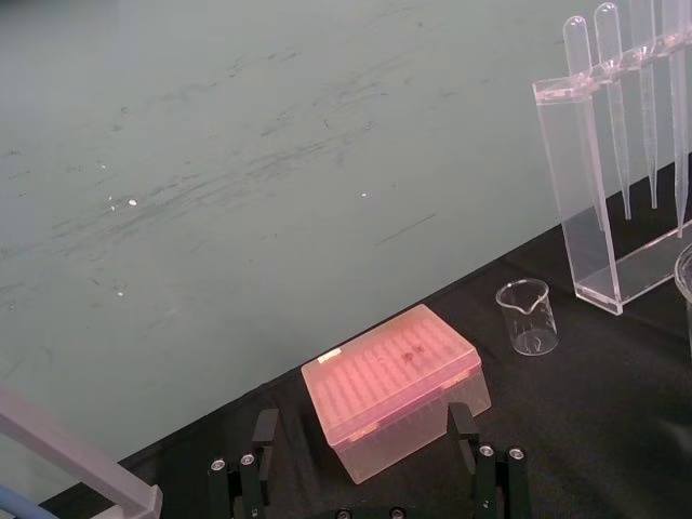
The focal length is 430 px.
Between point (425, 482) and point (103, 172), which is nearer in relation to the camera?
point (425, 482)

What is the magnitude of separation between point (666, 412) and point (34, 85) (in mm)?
689

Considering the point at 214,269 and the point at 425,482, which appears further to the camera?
the point at 214,269

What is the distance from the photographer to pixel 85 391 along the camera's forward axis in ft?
2.10

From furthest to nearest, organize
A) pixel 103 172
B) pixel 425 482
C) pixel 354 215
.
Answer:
pixel 354 215 > pixel 103 172 > pixel 425 482

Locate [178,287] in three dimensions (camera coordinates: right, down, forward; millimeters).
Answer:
(-251, 40, 630)

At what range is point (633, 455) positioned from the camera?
0.24 m

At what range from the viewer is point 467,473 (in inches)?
5.56

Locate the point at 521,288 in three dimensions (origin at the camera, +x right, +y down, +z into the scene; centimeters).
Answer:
(13.2, 2.2, 32.9)

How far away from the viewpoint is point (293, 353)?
0.72 meters

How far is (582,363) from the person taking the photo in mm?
311

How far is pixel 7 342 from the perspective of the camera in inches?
23.12

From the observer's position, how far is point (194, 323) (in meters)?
0.66

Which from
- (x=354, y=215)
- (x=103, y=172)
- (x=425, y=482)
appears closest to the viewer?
(x=425, y=482)

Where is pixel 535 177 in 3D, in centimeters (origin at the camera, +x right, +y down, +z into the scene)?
(33.3, -14.7, 76.5)

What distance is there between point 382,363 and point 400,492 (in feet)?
0.29

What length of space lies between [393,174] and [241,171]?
233mm

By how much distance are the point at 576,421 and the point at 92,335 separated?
0.62 metres

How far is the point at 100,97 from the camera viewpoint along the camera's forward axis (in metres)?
0.53

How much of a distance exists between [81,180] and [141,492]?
39.4 centimetres

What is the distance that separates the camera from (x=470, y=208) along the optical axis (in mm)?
742

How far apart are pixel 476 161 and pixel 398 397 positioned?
528 millimetres
